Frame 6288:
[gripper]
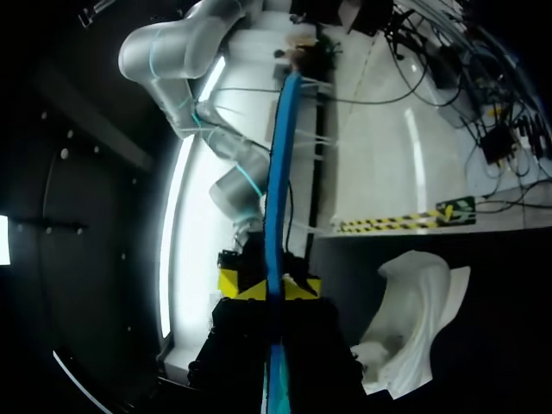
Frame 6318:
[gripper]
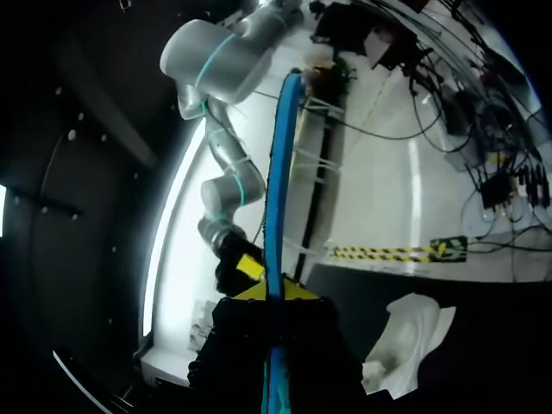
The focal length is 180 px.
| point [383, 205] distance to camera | 1.50 m |
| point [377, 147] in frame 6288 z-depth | 1.53 m |
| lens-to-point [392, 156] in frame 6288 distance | 1.29 m |
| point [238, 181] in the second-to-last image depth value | 0.40 m |
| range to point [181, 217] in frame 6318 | 2.93 m |
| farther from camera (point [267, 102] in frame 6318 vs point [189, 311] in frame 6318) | Point [267, 102] in frame 6318 |
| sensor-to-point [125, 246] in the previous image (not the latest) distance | 2.23 m |
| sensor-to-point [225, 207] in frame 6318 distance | 0.47 m |
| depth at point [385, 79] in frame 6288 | 1.26 m |
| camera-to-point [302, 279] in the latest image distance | 2.96 m |
